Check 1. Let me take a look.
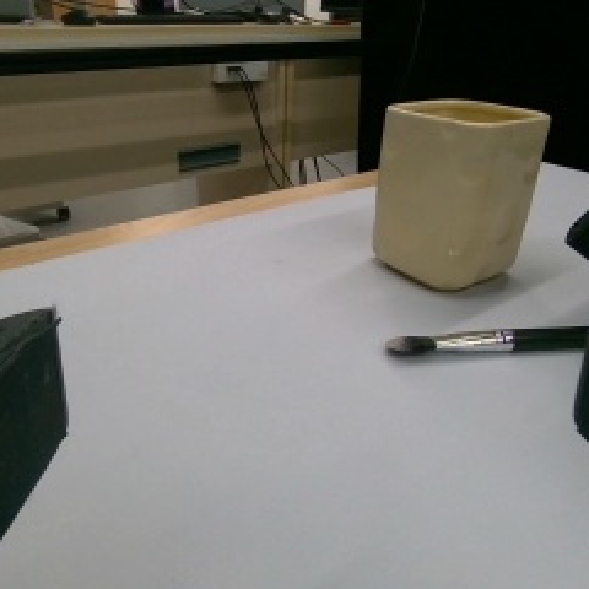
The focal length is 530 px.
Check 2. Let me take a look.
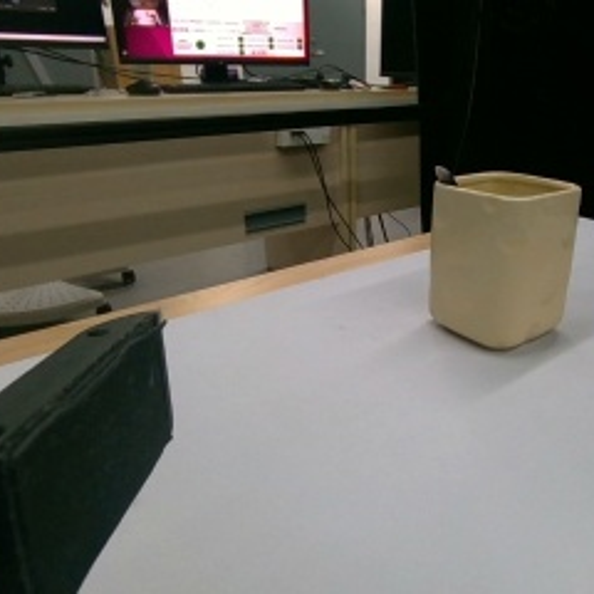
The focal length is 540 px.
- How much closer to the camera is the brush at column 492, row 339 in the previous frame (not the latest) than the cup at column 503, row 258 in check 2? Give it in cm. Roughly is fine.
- 6 cm
